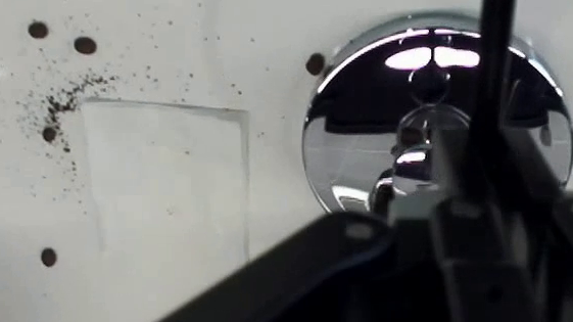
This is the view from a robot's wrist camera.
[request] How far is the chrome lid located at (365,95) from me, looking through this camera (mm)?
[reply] Approx. 342 millimeters.
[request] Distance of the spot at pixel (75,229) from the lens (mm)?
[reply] Approx. 421 millimeters.
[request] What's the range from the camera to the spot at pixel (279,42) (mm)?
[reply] Approx. 347 millimeters.
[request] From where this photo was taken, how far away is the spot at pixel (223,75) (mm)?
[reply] Approx. 360 millimeters.
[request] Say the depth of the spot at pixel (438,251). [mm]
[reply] Approx. 117 millimeters.
